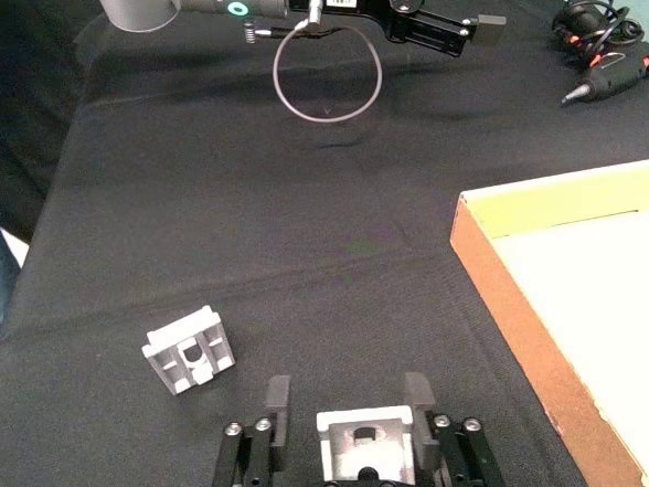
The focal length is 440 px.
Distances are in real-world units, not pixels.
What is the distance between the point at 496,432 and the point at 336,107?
0.973ft

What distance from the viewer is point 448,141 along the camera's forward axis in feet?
1.17

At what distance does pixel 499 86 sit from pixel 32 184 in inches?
43.17

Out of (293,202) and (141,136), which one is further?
(141,136)

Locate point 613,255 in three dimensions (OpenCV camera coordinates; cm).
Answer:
(17.6, 0.7, 26.7)

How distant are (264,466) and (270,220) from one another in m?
0.20

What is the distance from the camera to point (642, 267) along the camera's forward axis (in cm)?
26.0

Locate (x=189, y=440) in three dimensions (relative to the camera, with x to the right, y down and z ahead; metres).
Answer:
(-0.062, 0.090, 0.198)

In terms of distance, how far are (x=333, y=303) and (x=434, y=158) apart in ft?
0.52

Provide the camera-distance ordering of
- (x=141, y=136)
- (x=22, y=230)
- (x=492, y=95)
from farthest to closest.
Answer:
(x=22, y=230) → (x=492, y=95) → (x=141, y=136)

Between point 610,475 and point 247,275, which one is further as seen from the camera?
point 247,275

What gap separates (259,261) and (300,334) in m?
0.06

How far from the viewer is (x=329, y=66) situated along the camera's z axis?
0.45 m

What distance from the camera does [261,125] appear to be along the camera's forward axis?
0.38 m

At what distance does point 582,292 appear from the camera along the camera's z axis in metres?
0.25

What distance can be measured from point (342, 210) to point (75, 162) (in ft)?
0.75

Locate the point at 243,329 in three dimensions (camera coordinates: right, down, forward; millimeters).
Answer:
(-44, 47, 238)

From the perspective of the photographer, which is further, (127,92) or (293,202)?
(127,92)

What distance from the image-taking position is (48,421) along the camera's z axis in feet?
0.67

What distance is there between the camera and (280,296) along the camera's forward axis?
0.25m

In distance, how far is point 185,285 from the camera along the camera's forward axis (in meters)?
0.26

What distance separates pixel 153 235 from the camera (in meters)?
0.29

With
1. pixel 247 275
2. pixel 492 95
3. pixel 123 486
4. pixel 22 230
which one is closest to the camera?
pixel 123 486
